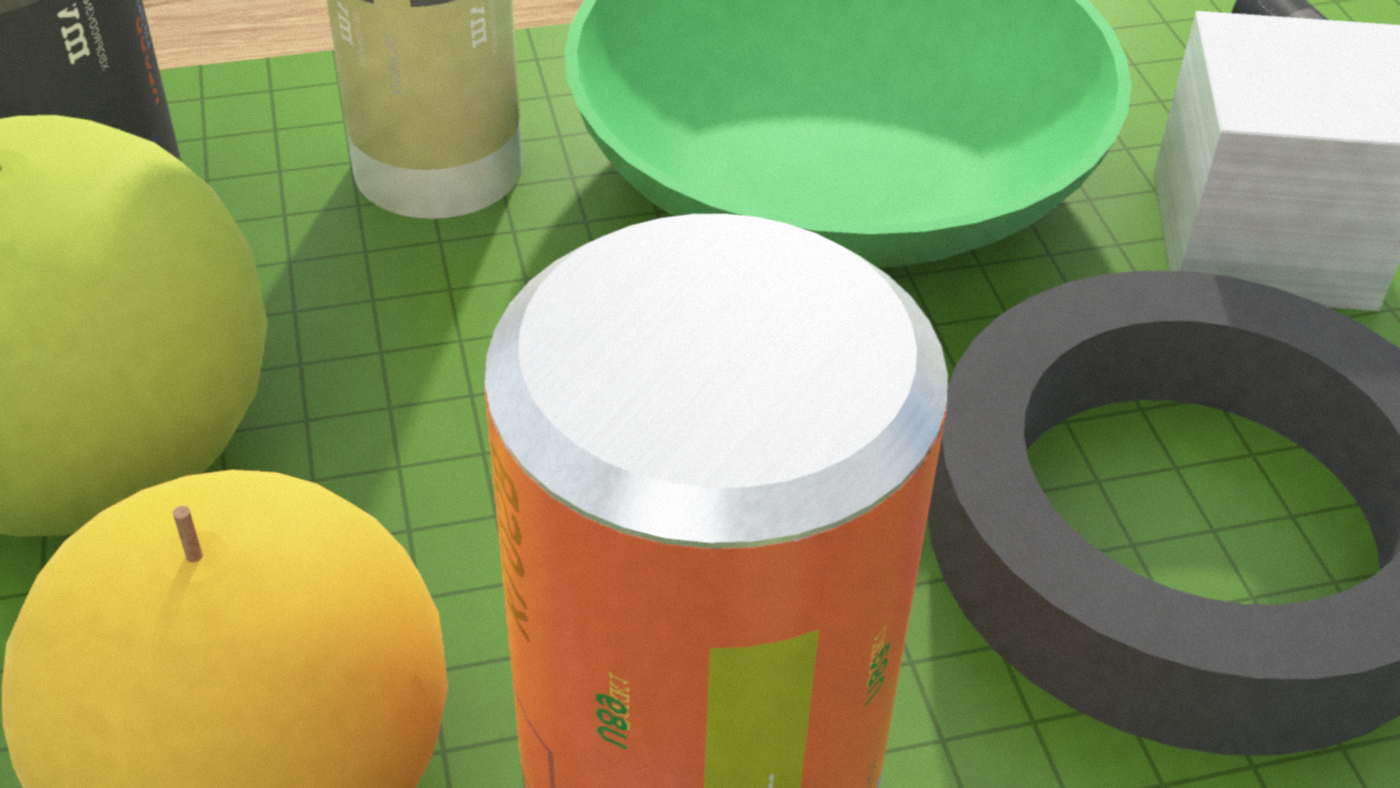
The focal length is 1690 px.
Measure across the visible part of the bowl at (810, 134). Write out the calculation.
True size ≈ 12.1 cm
Edge pixels: (590, 134), (1117, 134)
Apparent size = 1117 - 590 = 527 px
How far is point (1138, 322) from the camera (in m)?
0.358
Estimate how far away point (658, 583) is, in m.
0.181
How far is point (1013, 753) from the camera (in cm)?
31.0
